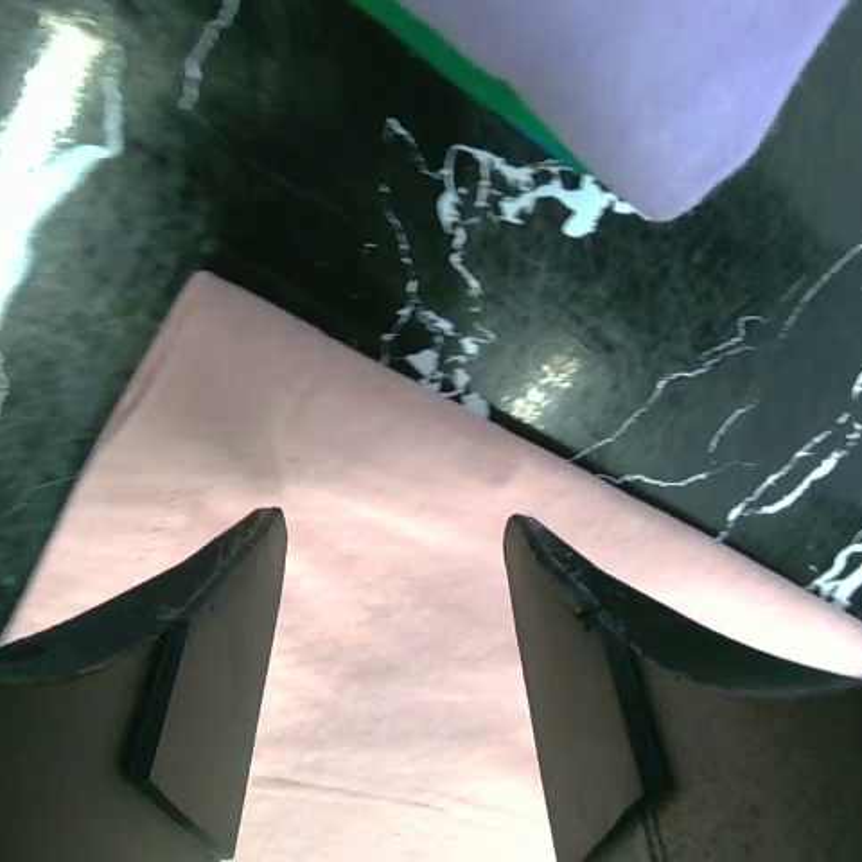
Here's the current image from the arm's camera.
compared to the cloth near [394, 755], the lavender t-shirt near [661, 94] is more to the right in this shot.
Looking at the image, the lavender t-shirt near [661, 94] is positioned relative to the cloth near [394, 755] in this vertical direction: up.
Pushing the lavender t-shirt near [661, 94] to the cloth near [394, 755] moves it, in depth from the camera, farther
